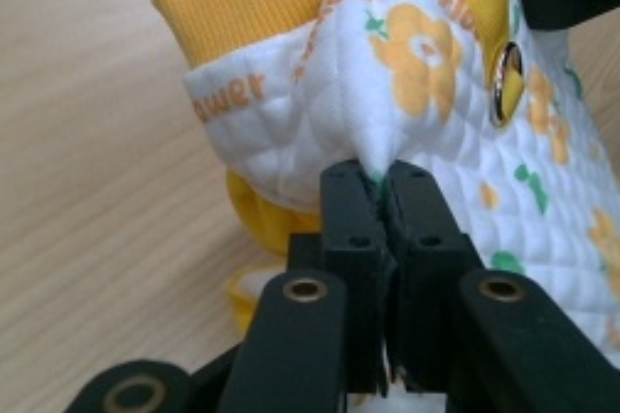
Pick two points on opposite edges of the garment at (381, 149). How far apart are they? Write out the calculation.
Physical size ≈ 13.3 cm
Opposite edges: (235, 201), (578, 81)
Size in pixels = √((578 - 235)² + (201 - 81)²) = 363 px
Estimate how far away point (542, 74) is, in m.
0.18
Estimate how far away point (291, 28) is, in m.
0.14
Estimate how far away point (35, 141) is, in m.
0.24
